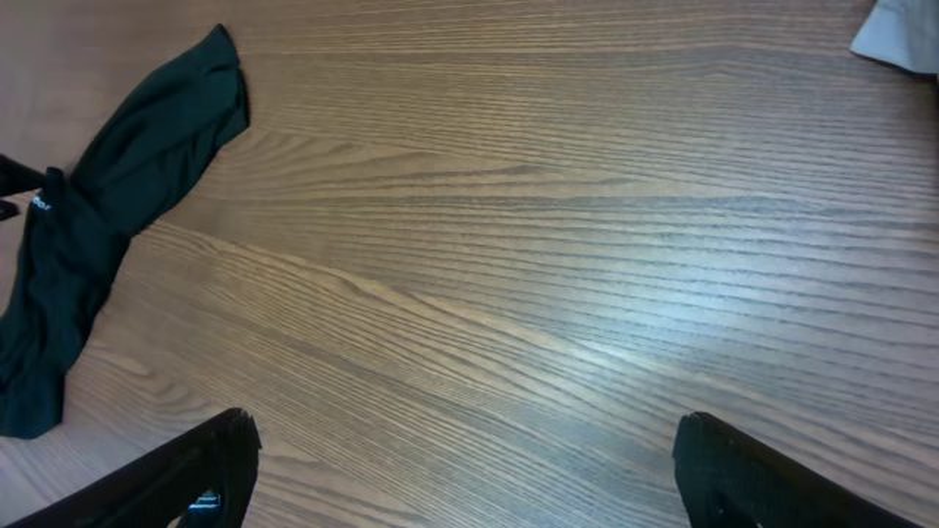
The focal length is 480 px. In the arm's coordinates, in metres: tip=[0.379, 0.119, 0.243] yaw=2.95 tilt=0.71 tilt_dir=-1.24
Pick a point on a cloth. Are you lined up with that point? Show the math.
Cloth: pixel (898, 37)
Where the gripper would land if it went straight down: (614, 371)
Offset right in the picture ≈ 0.169 m
Offset up in the picture ≈ 0.194 m
Picture right, in the arm's axes = (cos(yaw), sin(yaw)) = (cos(2.95), sin(2.95)) = (-0.982, 0.190)
Picture up, in the arm's axes = (-sin(yaw), cos(yaw)) = (-0.190, -0.982)
Move = offset right * picture right + offset up * picture up = 0.169 * (-0.982, 0.190) + 0.194 * (-0.190, -0.982) = (-0.203, -0.158) m
Goal = tip + move = (0.379, 0.119) + (-0.203, -0.158) = (0.176, -0.039) m
Distance to move = sqrt((-0.203)^2 + (-0.158)^2) = 0.257 m
Lined up (within 0.02 m)? 0.257 >= 0.02, so no
